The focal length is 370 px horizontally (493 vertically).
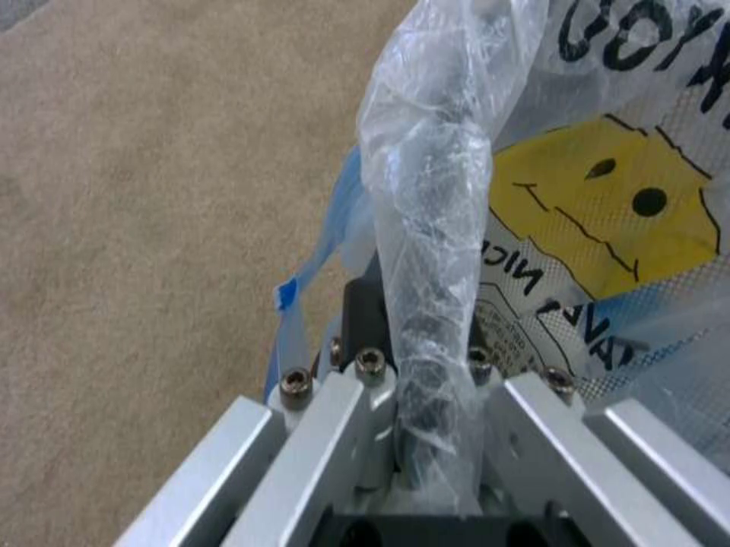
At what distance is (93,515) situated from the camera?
31.7 centimetres

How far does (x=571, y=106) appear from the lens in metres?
0.160

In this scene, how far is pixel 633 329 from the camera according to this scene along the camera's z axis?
0.704ft

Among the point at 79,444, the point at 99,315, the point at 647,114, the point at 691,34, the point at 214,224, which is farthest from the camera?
the point at 214,224

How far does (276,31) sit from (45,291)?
45.8 cm

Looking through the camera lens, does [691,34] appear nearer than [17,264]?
Yes

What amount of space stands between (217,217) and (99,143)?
0.600 ft

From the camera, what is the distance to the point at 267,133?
539 mm

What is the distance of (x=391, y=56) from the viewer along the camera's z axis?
0.331 ft

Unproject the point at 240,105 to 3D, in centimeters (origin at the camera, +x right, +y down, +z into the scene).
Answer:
(-18.9, -19.1, 55.2)

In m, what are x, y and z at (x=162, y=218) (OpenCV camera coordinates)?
(-0.251, -0.052, 0.450)

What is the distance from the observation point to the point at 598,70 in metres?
0.145

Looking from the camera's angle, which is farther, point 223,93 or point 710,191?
point 223,93

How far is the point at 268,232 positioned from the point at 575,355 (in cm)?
35.5

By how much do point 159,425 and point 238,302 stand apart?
0.122m

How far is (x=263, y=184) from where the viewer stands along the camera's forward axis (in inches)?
19.60

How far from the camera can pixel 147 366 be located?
376mm

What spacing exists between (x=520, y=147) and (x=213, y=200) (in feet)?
1.311

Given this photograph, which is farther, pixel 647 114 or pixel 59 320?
pixel 59 320

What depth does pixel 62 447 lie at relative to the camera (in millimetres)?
334

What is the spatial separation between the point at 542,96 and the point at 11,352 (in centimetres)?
48.6

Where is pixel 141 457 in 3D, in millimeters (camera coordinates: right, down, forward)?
(-212, 129, 341)

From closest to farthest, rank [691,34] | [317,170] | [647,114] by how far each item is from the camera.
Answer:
[691,34]
[647,114]
[317,170]
